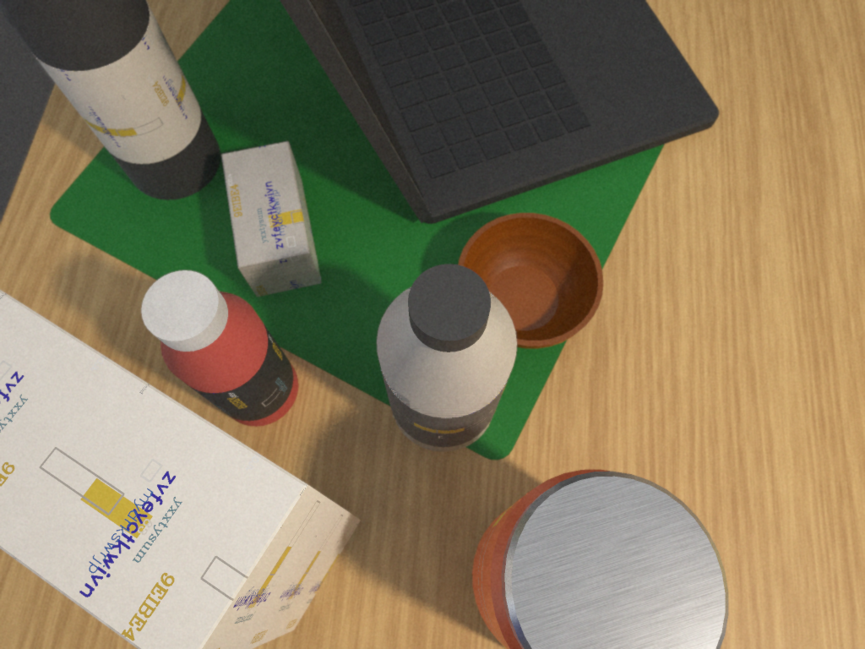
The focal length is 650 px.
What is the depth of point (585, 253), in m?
0.37
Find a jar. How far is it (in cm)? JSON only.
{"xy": [601, 569], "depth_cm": 21.1}
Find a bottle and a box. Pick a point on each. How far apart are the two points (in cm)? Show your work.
Bottle: at (445, 357), depth ≈ 24.6 cm
Box: at (270, 219), depth ≈ 36.2 cm
Gap across the image ≈ 11.9 cm
Depth gap = 36.2 − 24.6 = 11.6 cm
Distance = √(gap across the image² + depth gap²) = √(11.9² + 11.6²) = 16.6 cm
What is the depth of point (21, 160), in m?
1.36
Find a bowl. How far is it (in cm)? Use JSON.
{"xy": [537, 275], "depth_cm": 39.2}
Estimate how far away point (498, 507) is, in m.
0.35
